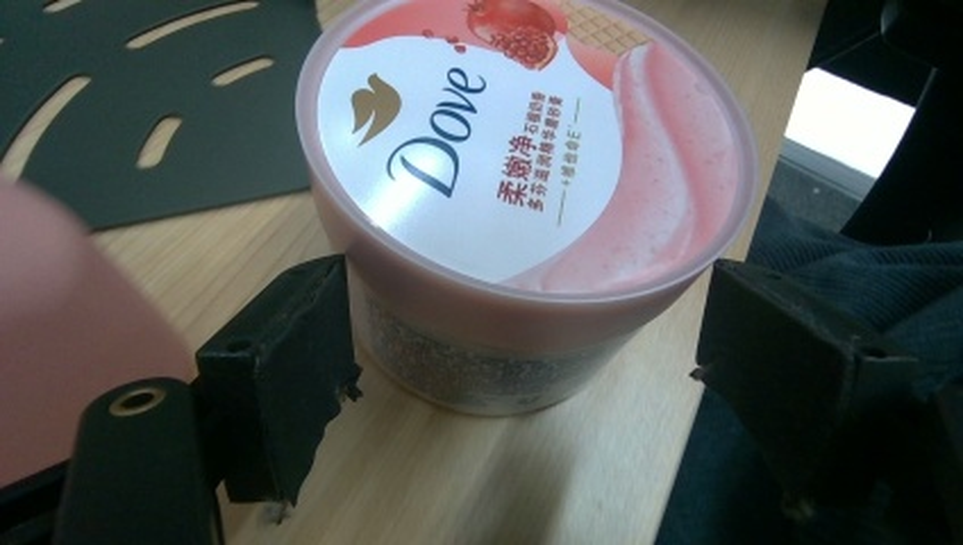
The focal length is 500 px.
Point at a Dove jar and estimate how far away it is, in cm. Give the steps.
Pixel: (530, 148)
Edge pixels: (319, 207), (748, 207)
Size in pixels = 748 - 319 = 429 px
Actual size ≈ 7.8 cm
Distance = focal length · actual size / size in pixels = 500 · 7.8 / 429 = 9.1 cm
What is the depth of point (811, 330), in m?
0.070
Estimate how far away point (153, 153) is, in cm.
17.0
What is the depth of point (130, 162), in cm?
16.7
